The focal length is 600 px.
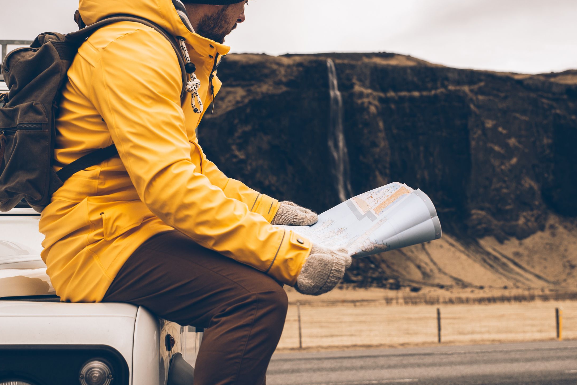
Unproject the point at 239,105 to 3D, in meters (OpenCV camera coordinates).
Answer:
(-3.73, -6.64, 46.46)

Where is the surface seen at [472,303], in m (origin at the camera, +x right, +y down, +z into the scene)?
(9.38, 5.66, 29.83)

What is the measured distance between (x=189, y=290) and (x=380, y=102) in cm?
5022

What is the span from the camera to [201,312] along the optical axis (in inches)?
65.6

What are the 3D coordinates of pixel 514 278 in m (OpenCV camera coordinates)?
(16.84, 6.40, 43.35)

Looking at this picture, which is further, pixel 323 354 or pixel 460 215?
pixel 460 215

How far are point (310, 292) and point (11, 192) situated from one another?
922 mm

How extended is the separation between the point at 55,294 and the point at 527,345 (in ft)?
42.6

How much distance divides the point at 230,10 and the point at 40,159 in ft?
2.45

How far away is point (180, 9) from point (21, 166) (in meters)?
0.65

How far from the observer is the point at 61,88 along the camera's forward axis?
1.81m

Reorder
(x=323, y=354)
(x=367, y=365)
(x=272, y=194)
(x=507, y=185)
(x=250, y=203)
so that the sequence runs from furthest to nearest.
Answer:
(x=507, y=185)
(x=272, y=194)
(x=323, y=354)
(x=367, y=365)
(x=250, y=203)

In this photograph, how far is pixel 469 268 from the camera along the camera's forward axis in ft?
142

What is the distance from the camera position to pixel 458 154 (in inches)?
2009

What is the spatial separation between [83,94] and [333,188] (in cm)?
4562

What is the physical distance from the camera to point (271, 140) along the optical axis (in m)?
46.7

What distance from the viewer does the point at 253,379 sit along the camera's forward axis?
158 centimetres

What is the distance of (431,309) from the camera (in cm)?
2595

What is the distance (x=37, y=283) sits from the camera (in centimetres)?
191

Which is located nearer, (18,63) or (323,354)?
(18,63)

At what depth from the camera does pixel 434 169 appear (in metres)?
50.7

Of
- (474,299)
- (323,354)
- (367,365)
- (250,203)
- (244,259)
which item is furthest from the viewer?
(474,299)

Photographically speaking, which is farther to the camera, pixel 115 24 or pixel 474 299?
pixel 474 299
